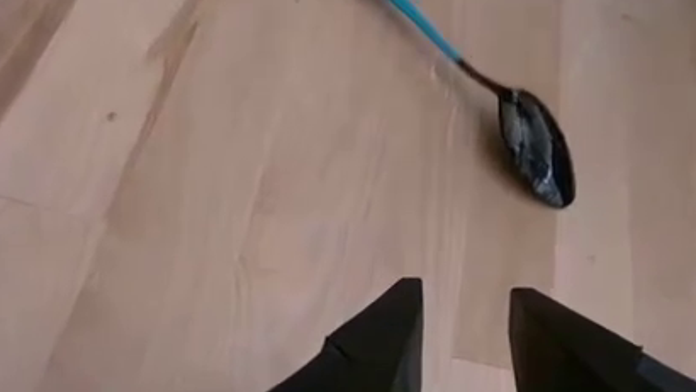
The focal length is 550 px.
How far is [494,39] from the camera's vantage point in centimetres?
30.1

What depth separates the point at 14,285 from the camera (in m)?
0.195

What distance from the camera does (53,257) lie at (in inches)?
7.92

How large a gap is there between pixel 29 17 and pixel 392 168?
158 millimetres

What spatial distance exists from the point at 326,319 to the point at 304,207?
0.047 meters

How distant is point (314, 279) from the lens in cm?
22.0

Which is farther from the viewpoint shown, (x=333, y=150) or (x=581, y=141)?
(x=581, y=141)

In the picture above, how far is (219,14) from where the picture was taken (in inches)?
10.22

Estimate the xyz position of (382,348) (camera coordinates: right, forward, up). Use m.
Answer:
(0.005, 0.073, -0.020)

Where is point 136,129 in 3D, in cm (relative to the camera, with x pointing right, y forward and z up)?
(-8.1, 22.7, 2.6)

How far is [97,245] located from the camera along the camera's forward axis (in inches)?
8.11

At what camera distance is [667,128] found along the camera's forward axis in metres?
0.312

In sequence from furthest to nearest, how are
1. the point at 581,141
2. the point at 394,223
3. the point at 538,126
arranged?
the point at 581,141, the point at 538,126, the point at 394,223

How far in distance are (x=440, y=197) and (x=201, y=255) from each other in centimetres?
10.6

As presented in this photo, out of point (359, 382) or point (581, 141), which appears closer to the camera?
point (359, 382)

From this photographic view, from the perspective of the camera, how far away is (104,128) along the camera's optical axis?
22.4 centimetres

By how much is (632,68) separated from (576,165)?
0.312 feet

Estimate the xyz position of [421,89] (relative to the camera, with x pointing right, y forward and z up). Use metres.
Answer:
(0.037, 0.274, 0.053)

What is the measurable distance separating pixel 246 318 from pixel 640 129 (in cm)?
24.5

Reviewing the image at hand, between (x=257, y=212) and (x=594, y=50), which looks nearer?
(x=257, y=212)

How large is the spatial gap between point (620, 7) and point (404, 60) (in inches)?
6.91

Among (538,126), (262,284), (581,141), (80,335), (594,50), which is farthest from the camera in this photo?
(594,50)

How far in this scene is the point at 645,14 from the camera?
1.151ft
